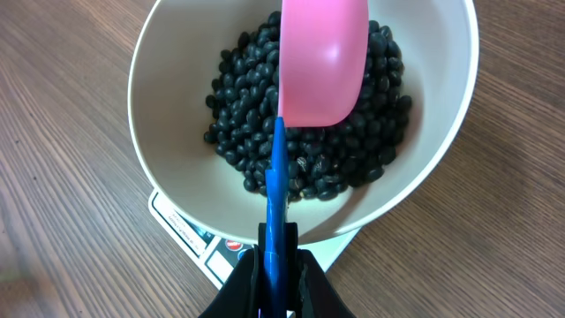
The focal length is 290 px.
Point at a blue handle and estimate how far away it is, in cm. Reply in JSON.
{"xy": [274, 286], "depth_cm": 7.8}
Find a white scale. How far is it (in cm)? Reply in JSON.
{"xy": [214, 252], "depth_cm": 22.1}
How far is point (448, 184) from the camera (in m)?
0.192
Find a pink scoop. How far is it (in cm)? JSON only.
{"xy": [324, 25], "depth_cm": 10.4}
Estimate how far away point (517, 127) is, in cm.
18.3
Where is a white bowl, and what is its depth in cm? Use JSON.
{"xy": [192, 27], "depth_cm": 18.2}
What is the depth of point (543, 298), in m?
0.167
